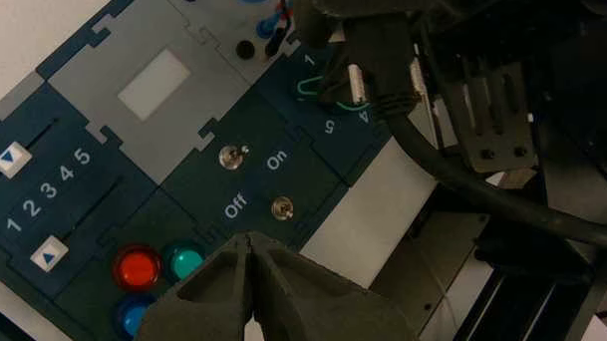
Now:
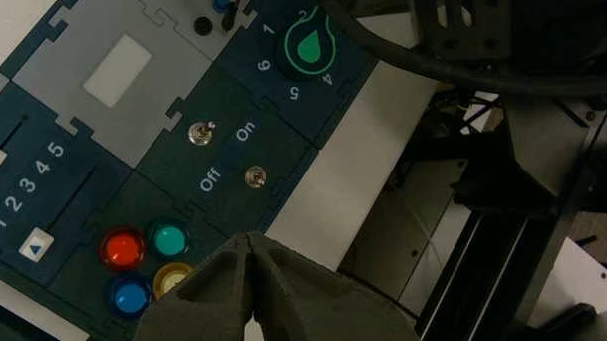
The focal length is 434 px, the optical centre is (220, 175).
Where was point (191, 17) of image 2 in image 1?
[234, 39]
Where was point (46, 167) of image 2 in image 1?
[70, 173]
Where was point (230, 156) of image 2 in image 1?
[259, 184]
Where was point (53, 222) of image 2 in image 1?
[70, 232]
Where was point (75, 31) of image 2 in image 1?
[116, 40]
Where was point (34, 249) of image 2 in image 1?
[47, 258]
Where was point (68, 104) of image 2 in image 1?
[100, 112]
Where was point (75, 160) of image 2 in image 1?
[100, 169]
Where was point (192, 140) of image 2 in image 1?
[222, 163]
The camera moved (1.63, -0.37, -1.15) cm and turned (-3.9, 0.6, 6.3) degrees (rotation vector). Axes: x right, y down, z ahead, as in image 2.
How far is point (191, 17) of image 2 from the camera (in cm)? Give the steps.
Same point in image 1: (234, 39)
Lens distortion: small
Corrected for the turn = (234, 39) rotated by (3.9, -0.6, -6.3) degrees = (213, 5)
Parallax in x = 213 - 191 = 22 px
Pixels from centre = 213 - 220 = -7 px
Depth = (focal length * move right - pixels from centre * move ahead) / parallax = (434 * 1.63 - (-7) * (-1.15)) / 22 = (707.42 - 8.05) / 22 = 699.37 / 22 = 31.8 cm
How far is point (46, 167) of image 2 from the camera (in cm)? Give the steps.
Same point in image 1: (70, 173)
Lens distortion: small
Corrected for the turn = (70, 173) rotated by (3.9, -0.6, -6.3) degrees = (64, 160)
Parallax in x = 64 - 46 = 18 px
Pixels from centre = 64 - 220 = -156 px
Depth = (focal length * move right - pixels from centre * move ahead) / parallax = (434 * 1.63 - (-156) * (-1.15)) / 18 = (707.42 - 179.4) / 18 = 528.02 / 18 = 29.3 cm
